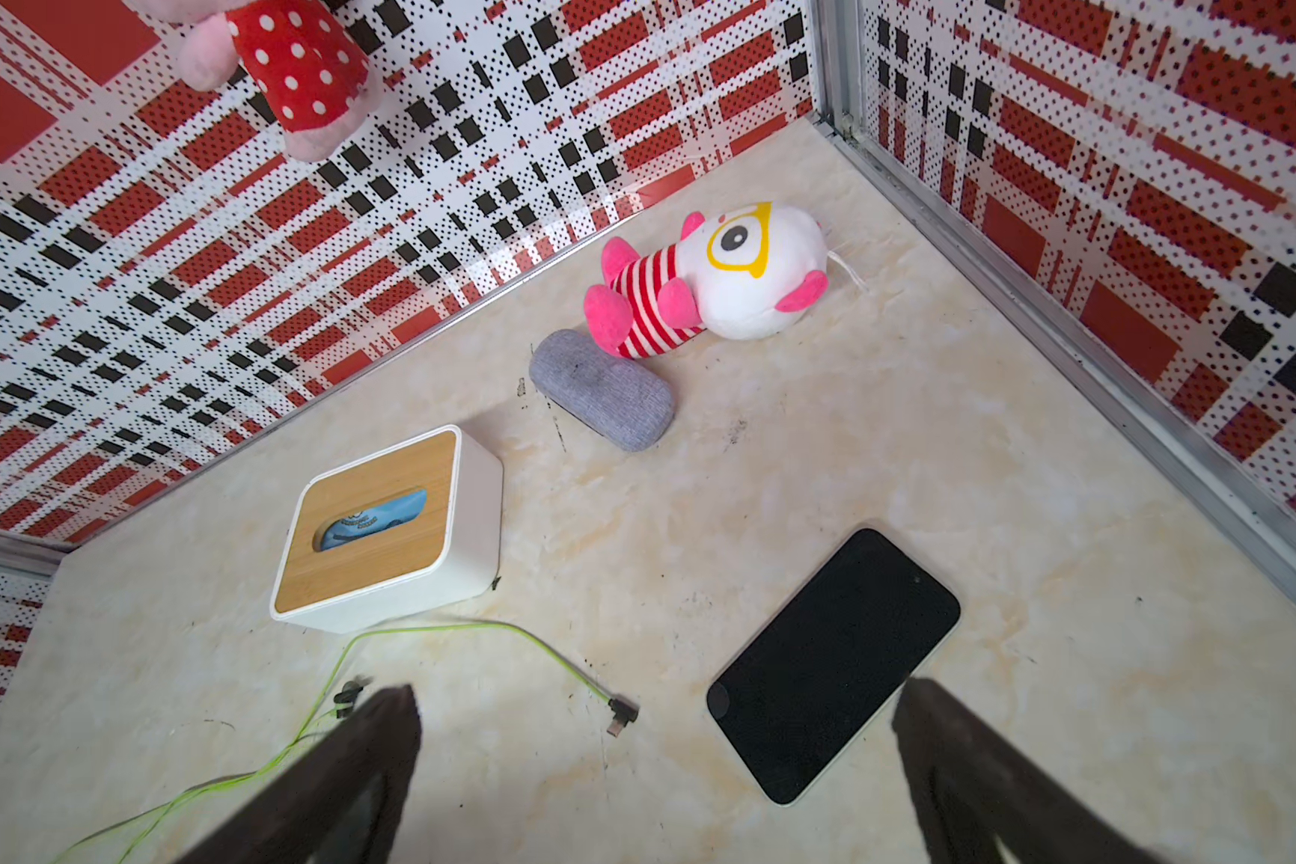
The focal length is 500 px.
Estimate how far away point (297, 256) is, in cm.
54.7
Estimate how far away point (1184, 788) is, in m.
0.22
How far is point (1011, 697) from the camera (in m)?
0.26
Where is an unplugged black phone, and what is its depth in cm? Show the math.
Position in the image: (827, 662)
Edges: (740, 756), (917, 565)
Size in pixels = sqrt((917 - 740)**2 + (756 - 565)**2) = 260 px
True size ~ 14.5 cm
Distance = focal length * true size / size in pixels = 500 * 14.5 / 260 = 27.9 cm
